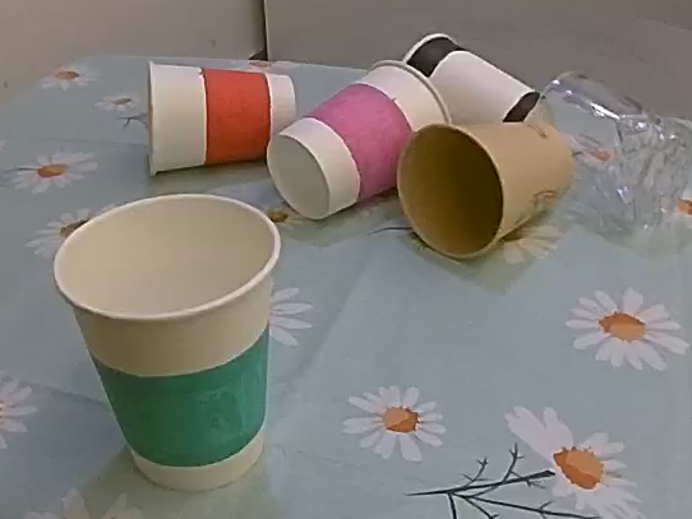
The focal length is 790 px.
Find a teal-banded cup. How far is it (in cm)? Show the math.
Pixel: (166, 281)
Edge pixels: (148, 476), (171, 195)
Span in the image = √((171 − 148)² + (476 − 195)²) = 282 px
True span ≈ 10.4 cm
Distance = focal length × true span / span in the image = 790 × 10.4 / 282 = 29.1 cm
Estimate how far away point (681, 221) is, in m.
0.422
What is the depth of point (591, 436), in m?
0.296
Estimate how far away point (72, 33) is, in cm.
115.0
